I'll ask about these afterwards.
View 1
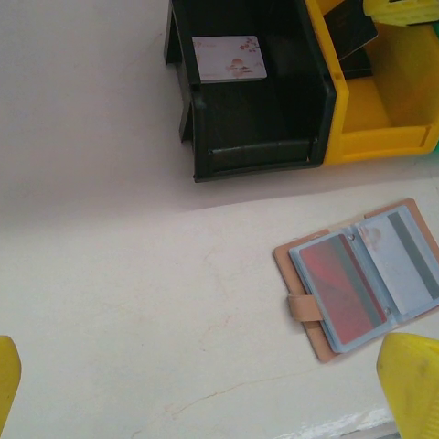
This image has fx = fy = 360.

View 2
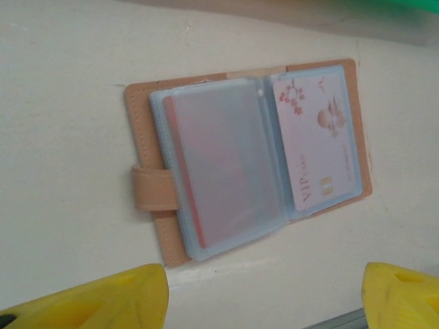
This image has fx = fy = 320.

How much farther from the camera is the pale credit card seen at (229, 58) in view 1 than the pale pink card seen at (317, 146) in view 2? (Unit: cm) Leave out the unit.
15
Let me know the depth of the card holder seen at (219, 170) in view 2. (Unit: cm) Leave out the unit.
19
